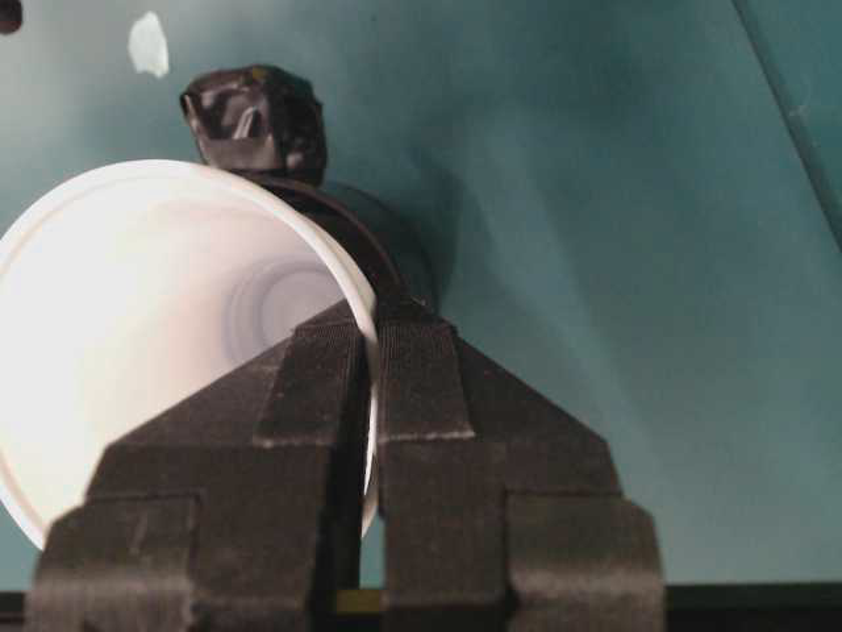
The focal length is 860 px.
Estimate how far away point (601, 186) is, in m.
0.24
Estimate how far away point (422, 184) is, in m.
0.25
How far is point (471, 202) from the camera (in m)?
0.25
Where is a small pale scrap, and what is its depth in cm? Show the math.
Location: (148, 40)
Endpoints: (129, 53), (166, 41)
Size in pixels = √((166 − 129)² + (53 − 41)²) = 39 px
Real size ≈ 1.2 cm
Depth = focal length × real size ÷ size in pixels = 860 × 1.2 ÷ 39 = 26.5 cm
